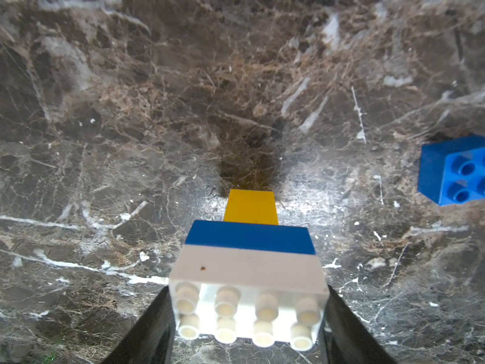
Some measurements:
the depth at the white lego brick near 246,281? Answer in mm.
Depth: 81 mm.
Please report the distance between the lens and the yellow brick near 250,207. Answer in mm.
133 mm from the camera.
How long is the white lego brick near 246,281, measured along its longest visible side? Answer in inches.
2.4 in.
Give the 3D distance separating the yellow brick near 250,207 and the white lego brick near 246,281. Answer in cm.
5.6 cm or so.
